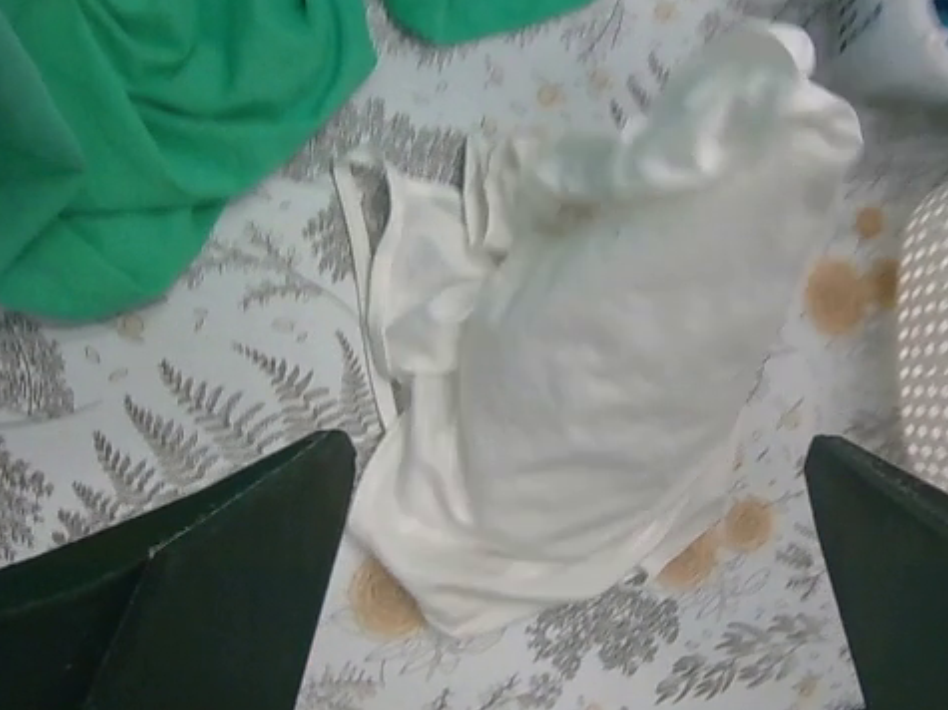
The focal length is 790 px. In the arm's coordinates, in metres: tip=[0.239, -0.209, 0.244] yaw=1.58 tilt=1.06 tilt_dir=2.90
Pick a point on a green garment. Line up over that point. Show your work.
Green garment: pixel (164, 22)
Where the gripper would land: (379, 454)
Offset right in the picture: about -0.096 m
Offset up in the picture: about 0.166 m
Picture right, in the arm's axes = (cos(yaw), sin(yaw)) = (cos(1.58), sin(1.58)) = (-0.009, 1.000)
Picture up, in the arm's axes = (-sin(yaw), cos(yaw)) = (-1.000, -0.009)
Move = offset right * picture right + offset up * picture up = -0.096 * (-0.009, 1.000) + 0.166 * (-1.000, -0.009) = (-0.165, -0.097) m
Goal = tip + move = (0.239, -0.209) + (-0.165, -0.097) = (0.074, -0.306) m
Distance to move = sqrt((-0.165)^2 + (-0.097)^2) = 0.191 m
Lined up before the move (within 0.02 m)? 0.191 >= 0.02, so no
